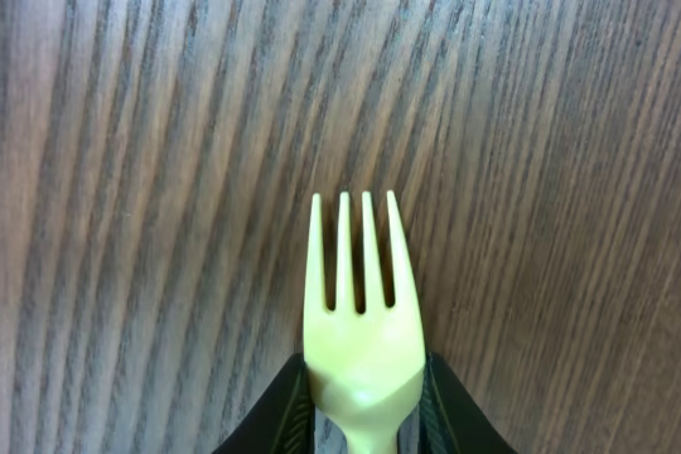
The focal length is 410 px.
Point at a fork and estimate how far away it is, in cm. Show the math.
Location: (362, 347)
Opposite edges: (304, 322), (420, 322)
Size in the image = 420 - 304 = 116 px
True size: about 2.5 cm
Depth = focal length * true size / size in the image = 410 * 2.5 / 116 = 8.8 cm
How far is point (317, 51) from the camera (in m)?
0.081
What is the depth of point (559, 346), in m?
0.098
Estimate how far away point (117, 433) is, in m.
0.100
